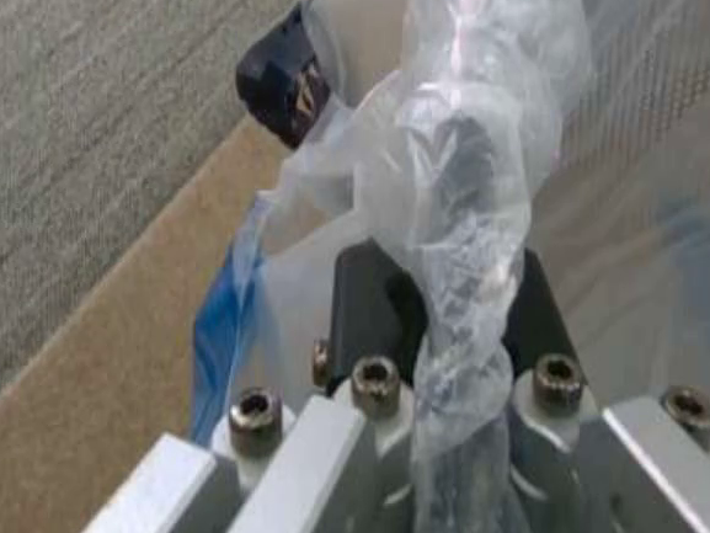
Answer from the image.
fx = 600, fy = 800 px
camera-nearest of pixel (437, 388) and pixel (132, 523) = Pixel (132, 523)
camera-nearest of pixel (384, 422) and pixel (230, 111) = Pixel (384, 422)
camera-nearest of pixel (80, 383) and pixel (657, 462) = Pixel (657, 462)
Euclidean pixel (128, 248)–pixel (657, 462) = 0.51 m
